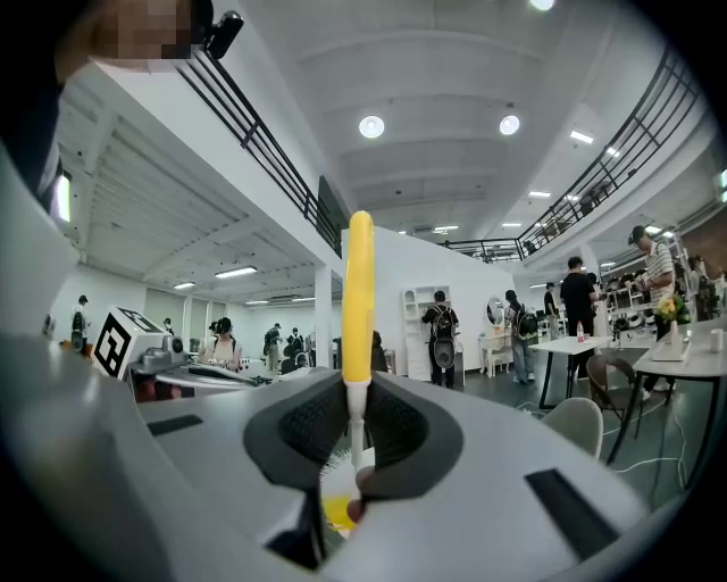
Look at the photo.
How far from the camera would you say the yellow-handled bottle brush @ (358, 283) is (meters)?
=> 0.08 metres
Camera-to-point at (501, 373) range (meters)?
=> 2.51 metres
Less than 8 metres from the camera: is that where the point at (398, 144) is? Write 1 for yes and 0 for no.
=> 1
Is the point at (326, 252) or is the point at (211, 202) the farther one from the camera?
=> the point at (326, 252)
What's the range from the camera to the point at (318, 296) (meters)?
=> 3.20 metres
